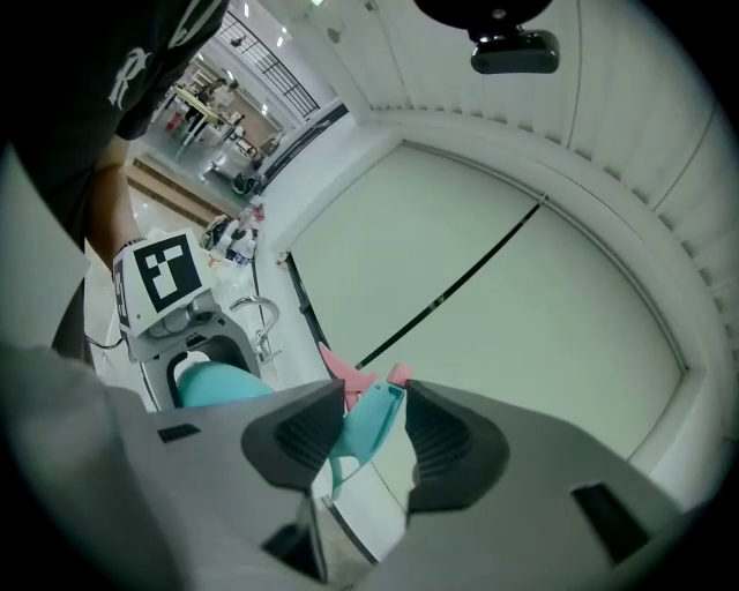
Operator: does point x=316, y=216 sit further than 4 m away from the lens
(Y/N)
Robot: N
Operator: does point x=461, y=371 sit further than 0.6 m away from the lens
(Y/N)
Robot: Y
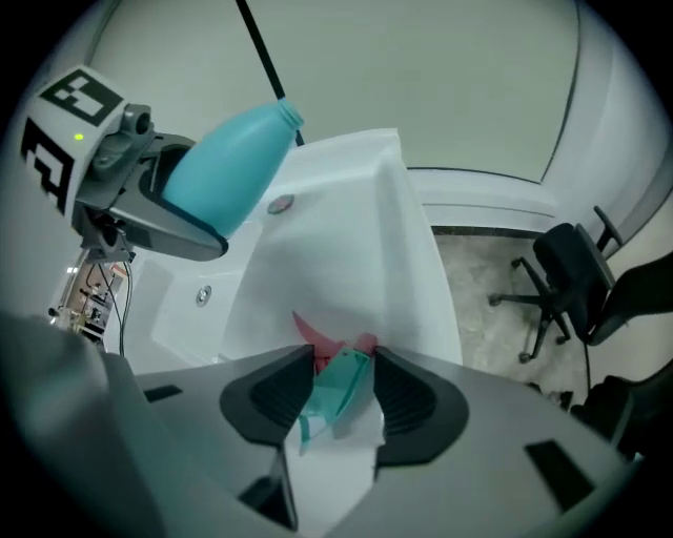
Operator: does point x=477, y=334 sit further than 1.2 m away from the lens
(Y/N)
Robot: N
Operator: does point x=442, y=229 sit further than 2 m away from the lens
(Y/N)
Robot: N
